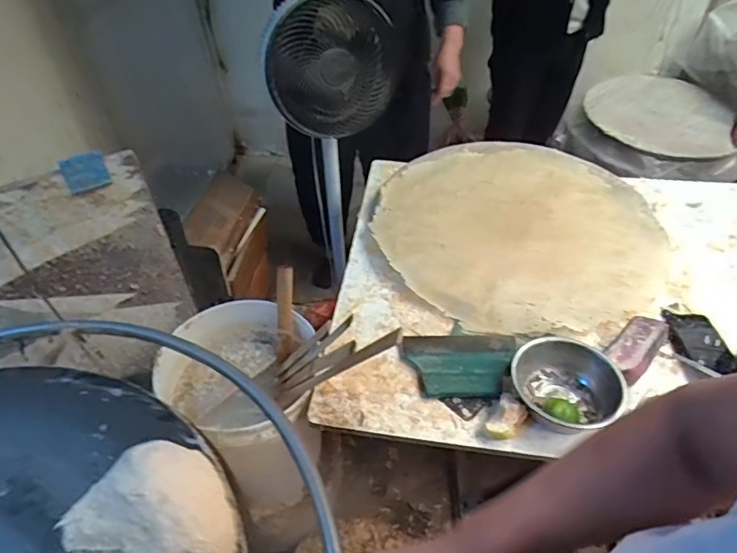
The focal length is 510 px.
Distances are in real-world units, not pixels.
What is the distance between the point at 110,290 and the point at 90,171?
23.3 cm

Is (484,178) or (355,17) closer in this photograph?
(355,17)

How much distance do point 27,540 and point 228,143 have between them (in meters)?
2.144

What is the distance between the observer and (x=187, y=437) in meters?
0.581

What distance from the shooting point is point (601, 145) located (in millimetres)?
1888

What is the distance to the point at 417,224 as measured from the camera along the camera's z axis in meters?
1.112

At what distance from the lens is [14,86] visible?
1.342 meters

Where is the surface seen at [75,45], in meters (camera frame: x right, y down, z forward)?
(-0.832, -0.656, 1.441)

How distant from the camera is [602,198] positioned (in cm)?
116.7

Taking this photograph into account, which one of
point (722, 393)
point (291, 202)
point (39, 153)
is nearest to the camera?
point (722, 393)

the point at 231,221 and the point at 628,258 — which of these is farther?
the point at 231,221

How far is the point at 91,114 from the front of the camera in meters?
1.521

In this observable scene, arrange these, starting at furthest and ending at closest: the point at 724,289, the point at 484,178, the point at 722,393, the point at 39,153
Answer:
1. the point at 39,153
2. the point at 484,178
3. the point at 724,289
4. the point at 722,393

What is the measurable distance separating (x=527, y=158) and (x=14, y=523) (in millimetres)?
1188

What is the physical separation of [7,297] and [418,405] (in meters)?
0.723

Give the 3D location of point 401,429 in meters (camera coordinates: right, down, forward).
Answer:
(0.051, 0.235, 0.780)

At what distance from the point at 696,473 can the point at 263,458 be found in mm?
814

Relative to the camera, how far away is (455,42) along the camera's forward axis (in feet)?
4.148

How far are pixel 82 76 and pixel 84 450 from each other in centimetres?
130.8

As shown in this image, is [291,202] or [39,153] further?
[291,202]

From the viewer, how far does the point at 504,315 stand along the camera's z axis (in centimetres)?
93.4

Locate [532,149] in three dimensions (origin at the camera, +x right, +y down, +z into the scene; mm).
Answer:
(415, -321, 1286)

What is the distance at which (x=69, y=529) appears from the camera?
48.6cm
